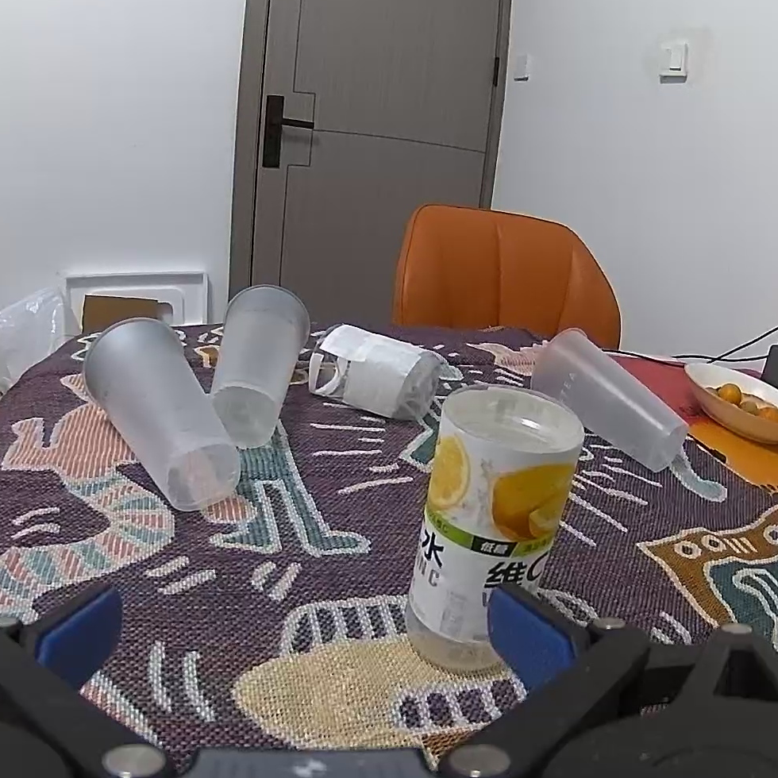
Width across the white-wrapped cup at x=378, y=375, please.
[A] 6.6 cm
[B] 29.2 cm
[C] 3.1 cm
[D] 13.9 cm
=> A
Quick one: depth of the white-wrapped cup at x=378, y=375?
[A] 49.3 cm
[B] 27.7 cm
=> A
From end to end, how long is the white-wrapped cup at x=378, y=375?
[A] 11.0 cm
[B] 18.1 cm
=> A
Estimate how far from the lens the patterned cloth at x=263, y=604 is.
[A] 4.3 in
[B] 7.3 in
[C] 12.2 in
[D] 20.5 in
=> C
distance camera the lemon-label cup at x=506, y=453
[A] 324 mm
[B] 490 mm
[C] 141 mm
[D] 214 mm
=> D
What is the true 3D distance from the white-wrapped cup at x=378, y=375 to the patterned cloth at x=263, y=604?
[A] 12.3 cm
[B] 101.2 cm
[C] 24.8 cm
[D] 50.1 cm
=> C
